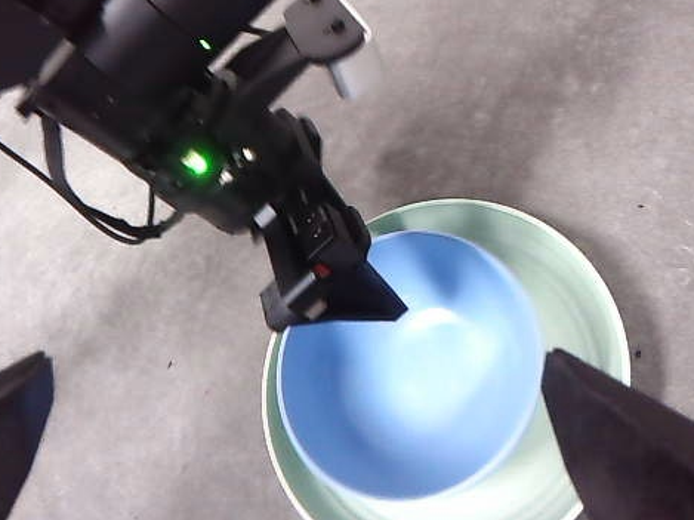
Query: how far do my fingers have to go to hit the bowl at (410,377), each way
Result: 2.5in right, then 6.0in down, then 8.4in forward
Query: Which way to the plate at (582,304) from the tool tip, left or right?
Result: right
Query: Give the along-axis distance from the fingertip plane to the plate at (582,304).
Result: 7.8in
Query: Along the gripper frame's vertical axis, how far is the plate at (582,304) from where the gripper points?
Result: 3.8in down
